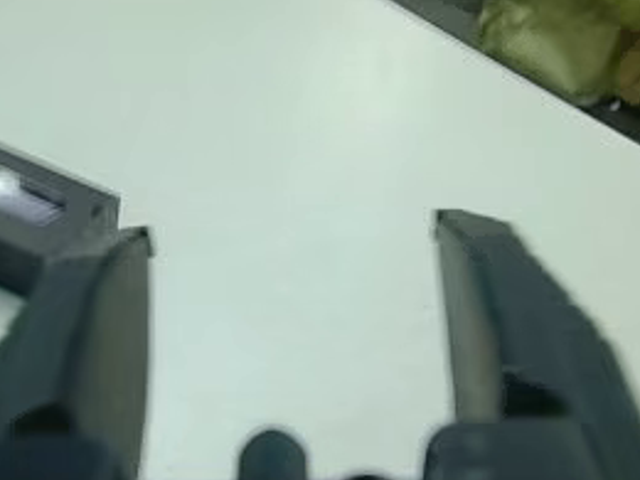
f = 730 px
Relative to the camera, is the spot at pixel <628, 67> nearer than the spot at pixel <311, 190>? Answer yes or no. No.
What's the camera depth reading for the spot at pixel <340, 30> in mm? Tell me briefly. The spot at pixel <340, 30> has a depth from the camera of 594 millimeters.
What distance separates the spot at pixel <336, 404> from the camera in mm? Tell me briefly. The spot at pixel <336, 404> sits 285 millimeters from the camera.
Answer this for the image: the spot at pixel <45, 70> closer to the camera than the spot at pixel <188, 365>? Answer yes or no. No.
